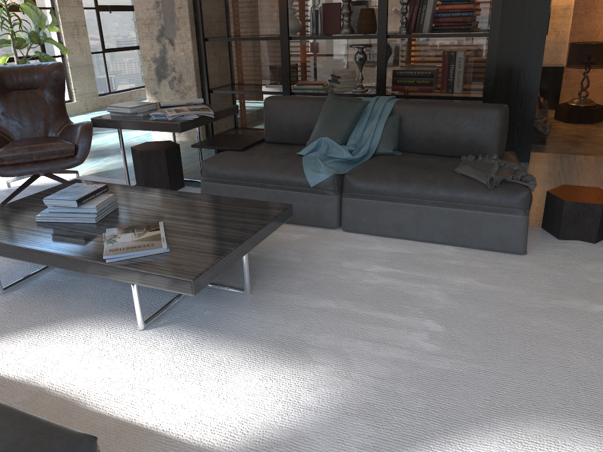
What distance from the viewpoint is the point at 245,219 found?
2508 millimetres

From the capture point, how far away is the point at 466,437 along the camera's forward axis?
1595 millimetres

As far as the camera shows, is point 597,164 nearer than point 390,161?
No

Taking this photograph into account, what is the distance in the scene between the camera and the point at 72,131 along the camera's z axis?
3868mm

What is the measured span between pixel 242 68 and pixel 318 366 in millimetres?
4623

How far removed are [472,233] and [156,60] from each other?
4033 mm

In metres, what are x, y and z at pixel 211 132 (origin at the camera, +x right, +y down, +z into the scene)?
(-0.97, -1.00, 5.62)

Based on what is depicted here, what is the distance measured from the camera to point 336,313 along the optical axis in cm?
229

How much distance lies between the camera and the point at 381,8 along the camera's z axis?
4.48m

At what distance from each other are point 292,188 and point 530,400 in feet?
6.09

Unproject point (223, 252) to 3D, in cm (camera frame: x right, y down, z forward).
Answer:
(-32, 11, 216)

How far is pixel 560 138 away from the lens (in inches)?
283

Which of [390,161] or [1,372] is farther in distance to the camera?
[390,161]

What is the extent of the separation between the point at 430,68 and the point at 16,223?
380cm

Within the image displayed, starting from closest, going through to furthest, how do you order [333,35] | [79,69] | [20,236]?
1. [20,236]
2. [333,35]
3. [79,69]

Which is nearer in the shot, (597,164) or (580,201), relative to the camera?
(580,201)

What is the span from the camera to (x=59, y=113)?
424 cm

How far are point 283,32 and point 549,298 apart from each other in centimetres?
358

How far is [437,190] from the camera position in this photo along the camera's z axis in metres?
2.84

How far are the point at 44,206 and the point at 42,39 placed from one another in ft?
13.1

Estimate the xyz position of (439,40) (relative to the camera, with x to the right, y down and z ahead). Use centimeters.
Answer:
(131, -177, 496)

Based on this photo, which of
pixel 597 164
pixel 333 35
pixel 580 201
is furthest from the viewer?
pixel 333 35

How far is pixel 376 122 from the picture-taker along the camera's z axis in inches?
131
